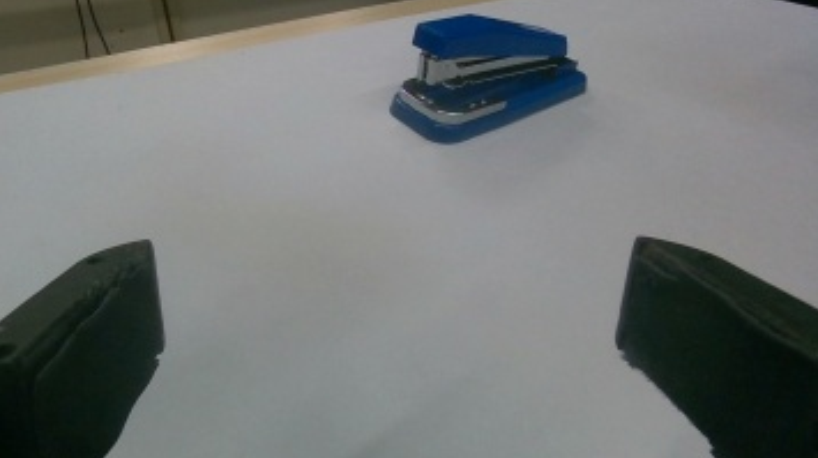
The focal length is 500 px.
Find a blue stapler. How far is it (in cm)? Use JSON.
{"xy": [496, 72], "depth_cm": 30.0}
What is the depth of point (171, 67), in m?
0.366
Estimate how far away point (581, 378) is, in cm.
17.1
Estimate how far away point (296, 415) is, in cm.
16.2
